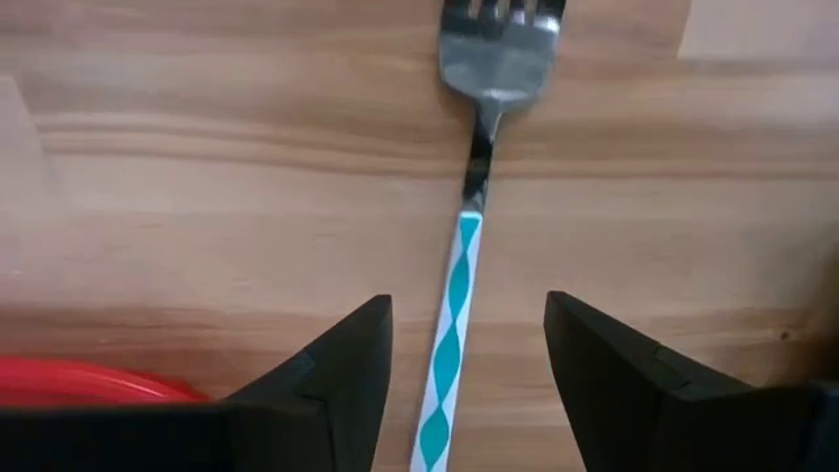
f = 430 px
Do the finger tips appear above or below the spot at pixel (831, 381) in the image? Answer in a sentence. The finger tips appear above the spot at pixel (831, 381) in the image.
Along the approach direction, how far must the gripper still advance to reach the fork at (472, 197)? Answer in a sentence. The forward offset of the fork at (472, 197) from the gripper's fingertips along the approach axis is 2.1cm.
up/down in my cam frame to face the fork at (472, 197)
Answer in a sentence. To line up on the fork at (472, 197), the camera view shows the gripper should go up.
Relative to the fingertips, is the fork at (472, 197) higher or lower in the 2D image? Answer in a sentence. The fork at (472, 197) is higher in the 2D image.
